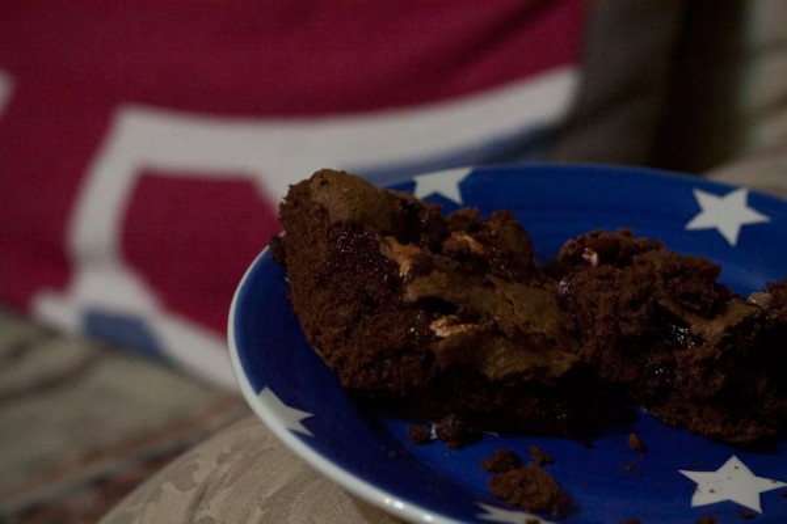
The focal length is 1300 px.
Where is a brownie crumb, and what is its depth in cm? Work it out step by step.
Position in the image: (530, 489)
Edge pixels: (489, 478), (568, 501)
Apparent size = √((568 - 489)² + (501 - 478)²) = 82 px
Physical size ≈ 1.8 cm
Depth = focal length · physical size / apparent size = 1300 · 1.8 / 82 = 28.5 cm
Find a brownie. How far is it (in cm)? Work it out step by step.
Position in the image: (430, 307)
Edge pixels: (281, 210), (596, 414)
Apparent size = √((596 - 281)² + (414 - 210)²) = 375 px
Physical size ≈ 8.7 cm
Depth = focal length · physical size / apparent size = 1300 · 8.7 / 375 = 30.2 cm
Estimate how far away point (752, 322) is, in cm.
29.8
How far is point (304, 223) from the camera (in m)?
0.320
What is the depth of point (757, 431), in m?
0.299
